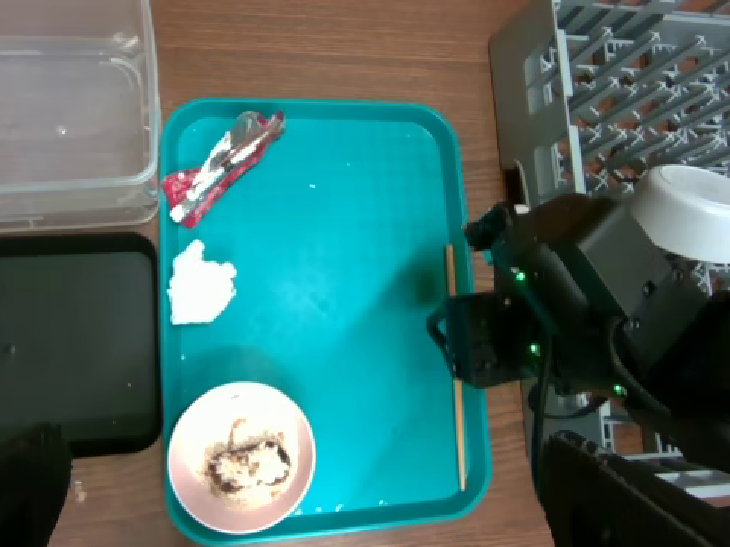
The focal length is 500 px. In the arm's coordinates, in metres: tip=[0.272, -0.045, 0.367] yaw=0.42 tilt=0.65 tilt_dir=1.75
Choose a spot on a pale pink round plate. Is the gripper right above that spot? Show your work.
Pale pink round plate: pixel (250, 401)
Spot straight below the gripper: (236, 382)
Gap right in the image ≈ 0.013 m
Gap up in the image ≈ -0.017 m
Image right, in the arm's axes = (cos(yaw), sin(yaw)) = (cos(0.42), sin(0.42)) = (0.913, 0.408)
Image up, in the arm's axes = (-sin(yaw), cos(yaw)) = (-0.408, 0.913)
Move = gap right × image right + gap up × image up = 0.013 × (0.913, 0.408) + (-0.017) × (-0.408, 0.913) = (0.019, -0.010) m
Goal = tip + move = (0.272, -0.045) + (0.019, -0.010) = (0.291, -0.055) m
Length of the move = √(0.019² + (-0.010)²) = 0.021 m
Lined up (within 0.02 m)? 0.021 ≥ 0.02, so no
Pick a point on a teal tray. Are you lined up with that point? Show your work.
Teal tray: pixel (330, 227)
Spot straight below the gripper: (236, 382)
Gap right in the image ≈ 0.091 m
Gap up in the image ≈ 0.151 m
Image right, in the arm's axes = (cos(yaw), sin(yaw)) = (cos(0.42), sin(0.42)) = (0.913, 0.408)
Image up, in the arm's axes = (-sin(yaw), cos(yaw)) = (-0.408, 0.913)
Move = gap right × image right + gap up × image up = 0.091 × (0.913, 0.408) + 0.151 × (-0.408, 0.913) = (0.021, 0.175) m
Goal = tip + move = (0.272, -0.045) + (0.021, 0.175) = (0.293, 0.130) m
Length of the move = √(0.021² + 0.175²) = 0.176 m
Lined up (within 0.02 m)? 0.176 ≥ 0.02, so no
